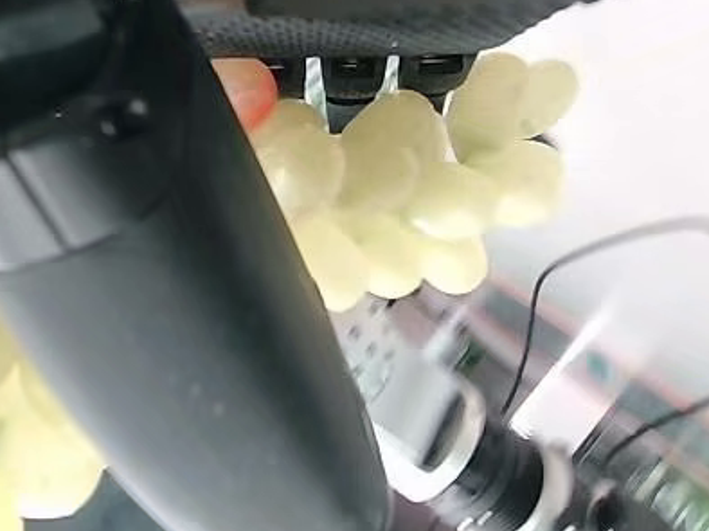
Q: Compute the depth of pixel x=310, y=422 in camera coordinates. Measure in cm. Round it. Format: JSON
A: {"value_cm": 8}
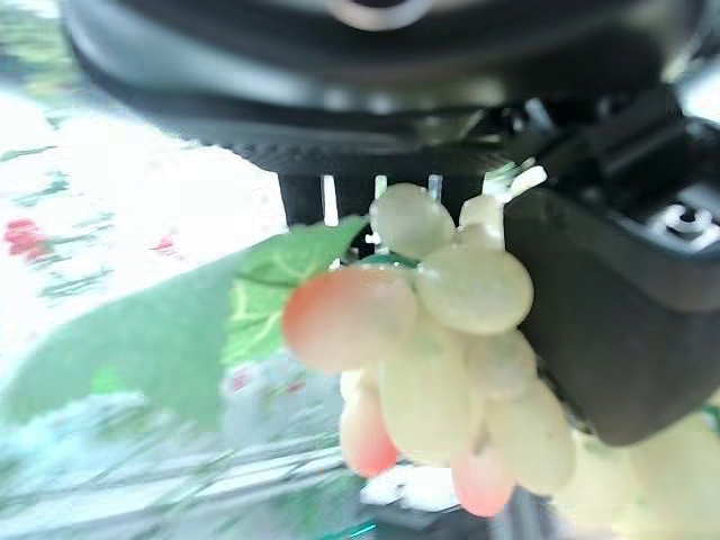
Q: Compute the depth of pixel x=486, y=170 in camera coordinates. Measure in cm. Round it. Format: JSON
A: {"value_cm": 8}
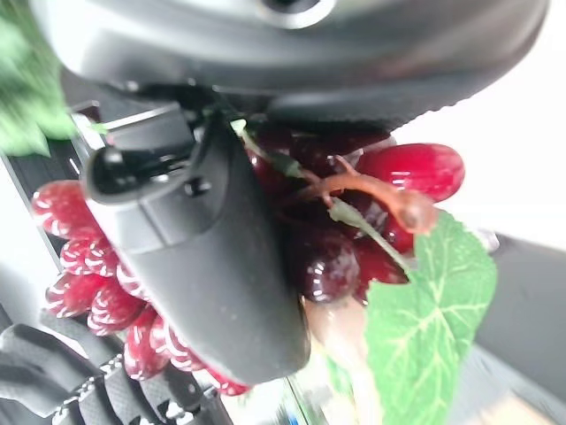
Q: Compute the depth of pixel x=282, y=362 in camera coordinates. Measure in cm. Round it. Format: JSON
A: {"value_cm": 9}
